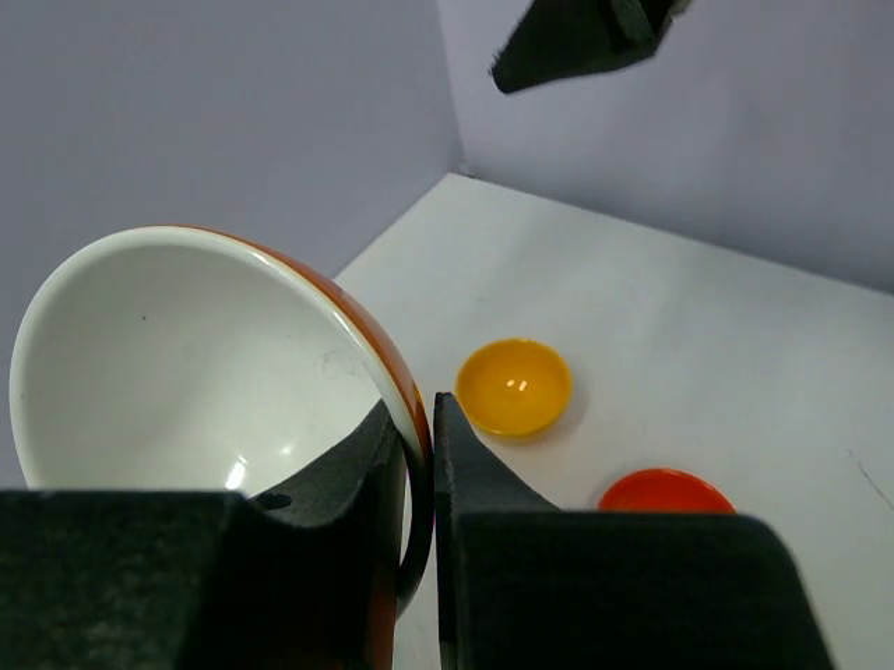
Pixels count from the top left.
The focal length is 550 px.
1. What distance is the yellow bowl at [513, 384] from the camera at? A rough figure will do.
About 22 in
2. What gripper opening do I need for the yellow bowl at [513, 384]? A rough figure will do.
About 4 in
